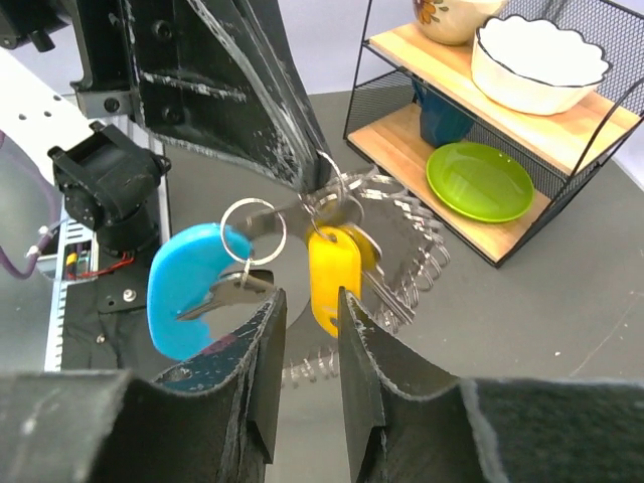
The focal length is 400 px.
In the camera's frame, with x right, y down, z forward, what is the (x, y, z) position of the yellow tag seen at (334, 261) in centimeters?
(0.4, 0.6, 14.0)
